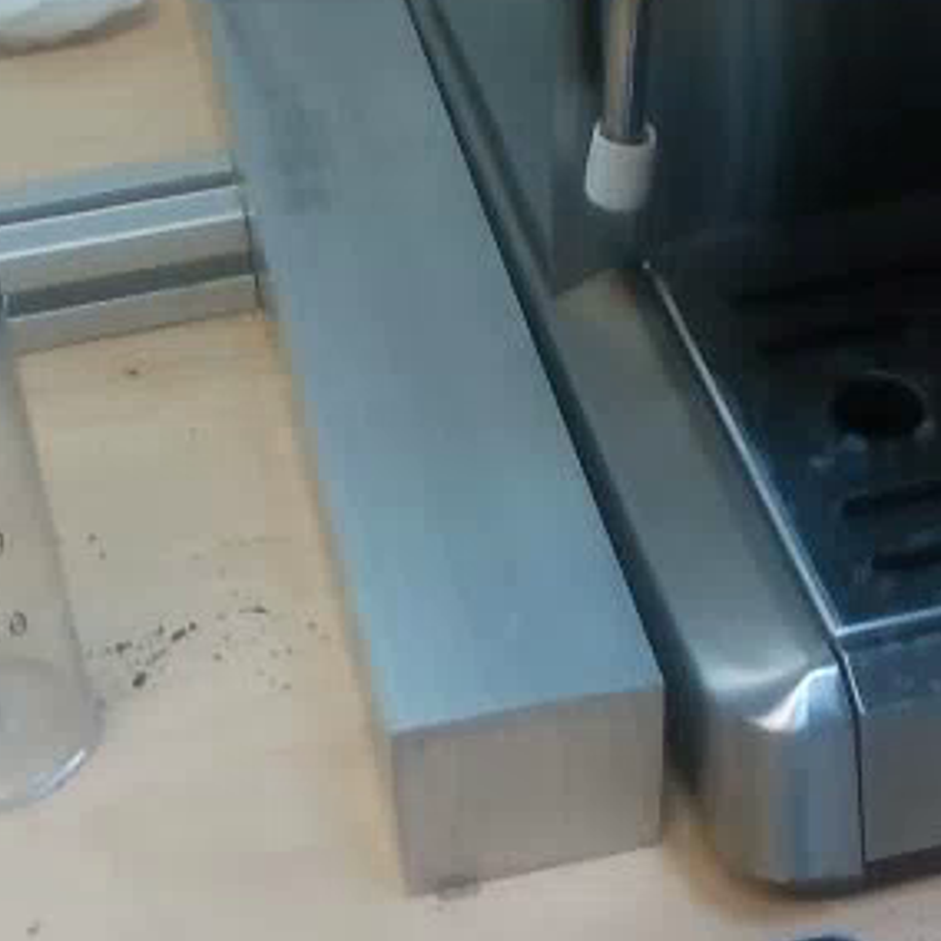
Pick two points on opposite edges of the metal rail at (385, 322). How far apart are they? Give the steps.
Physical size: about 5.0 cm
Endpoints: (284, 347), (512, 291)
Apparent size = sqrt((512 - 284)^2 + (347 - 291)^2) = 235 px
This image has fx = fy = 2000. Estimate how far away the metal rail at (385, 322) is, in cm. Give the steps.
Distance = focal length * physical size / apparent size = 2000 * 5.0 / 235 = 42.6 cm
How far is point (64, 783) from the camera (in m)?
0.409
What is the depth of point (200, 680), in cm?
42.6
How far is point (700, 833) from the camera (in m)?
0.392
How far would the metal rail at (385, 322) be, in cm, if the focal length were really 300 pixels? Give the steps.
Distance = focal length * physical size / apparent size = 300 * 5.0 / 235 = 6.4 cm
